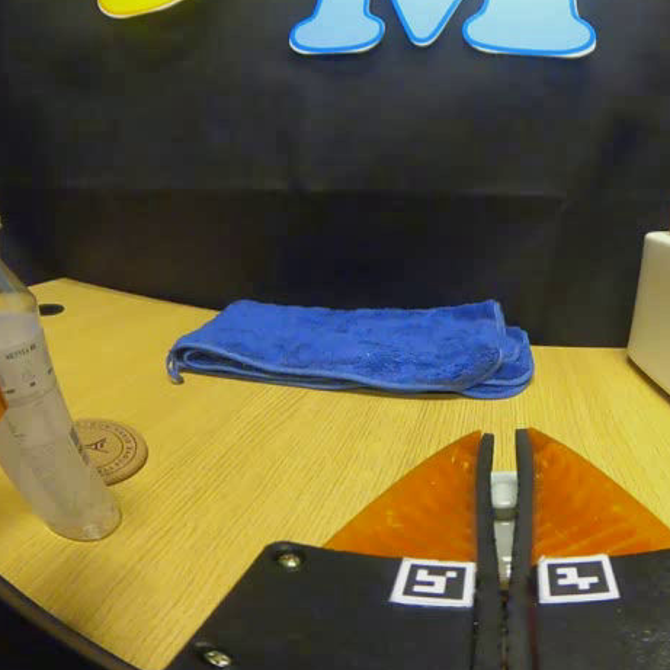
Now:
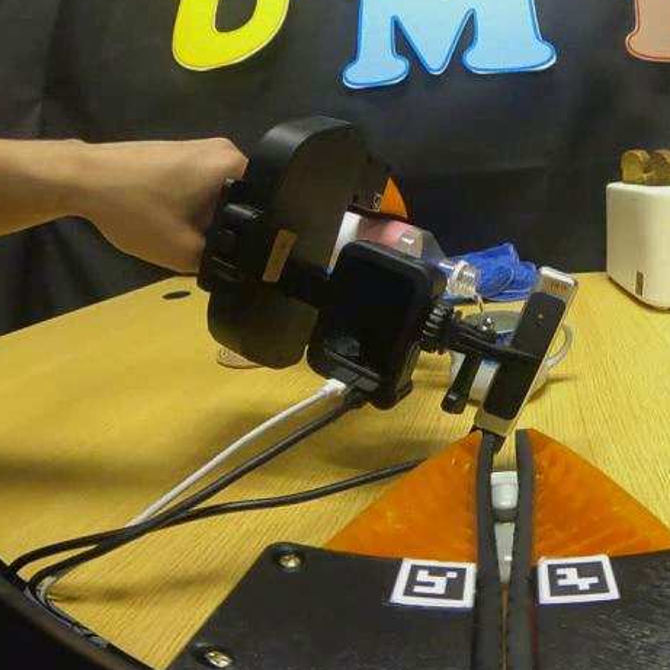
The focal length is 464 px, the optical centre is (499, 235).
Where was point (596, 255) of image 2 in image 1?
[611, 325]
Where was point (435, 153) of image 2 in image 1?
[403, 159]
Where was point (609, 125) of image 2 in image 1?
[650, 150]
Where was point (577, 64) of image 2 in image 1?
[620, 60]
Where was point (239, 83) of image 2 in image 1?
[162, 38]
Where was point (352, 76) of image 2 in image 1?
[303, 37]
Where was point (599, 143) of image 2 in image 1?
[634, 172]
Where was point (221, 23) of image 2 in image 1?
out of view
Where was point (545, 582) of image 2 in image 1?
on the gripper
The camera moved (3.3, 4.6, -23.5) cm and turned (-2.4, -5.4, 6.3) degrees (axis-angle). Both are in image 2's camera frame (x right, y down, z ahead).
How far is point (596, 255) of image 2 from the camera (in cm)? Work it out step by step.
Same point in image 1: (611, 325)
Lens distortion: too large to triangulate
Estimated depth ≈ 76.6 cm
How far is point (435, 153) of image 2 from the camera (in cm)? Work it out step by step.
Same point in image 1: (403, 159)
Lens distortion: too large to triangulate
Estimated depth ≈ 73.3 cm
